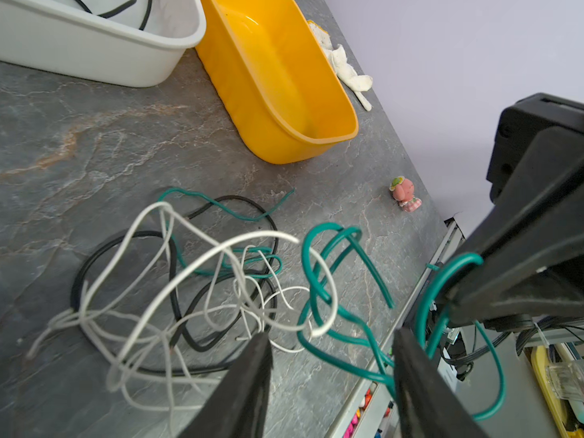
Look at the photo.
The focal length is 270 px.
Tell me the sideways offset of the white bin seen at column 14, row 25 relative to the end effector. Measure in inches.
From here, 6.8 in to the left.

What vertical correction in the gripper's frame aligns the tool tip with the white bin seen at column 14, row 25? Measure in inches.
The TCP, moving up or down in the tool frame to center on the white bin seen at column 14, row 25, needs to go 3.9 in up.

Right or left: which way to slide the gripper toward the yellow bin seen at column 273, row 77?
It's left for the yellow bin seen at column 273, row 77.

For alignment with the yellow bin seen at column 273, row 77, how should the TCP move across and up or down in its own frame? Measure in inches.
Go 2.8 in to the left and 2.2 in up.

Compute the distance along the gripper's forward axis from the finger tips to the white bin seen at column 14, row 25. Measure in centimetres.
It's 11.5 cm.

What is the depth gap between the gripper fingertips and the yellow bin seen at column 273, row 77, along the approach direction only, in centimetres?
34.8 cm in the pointing direction.

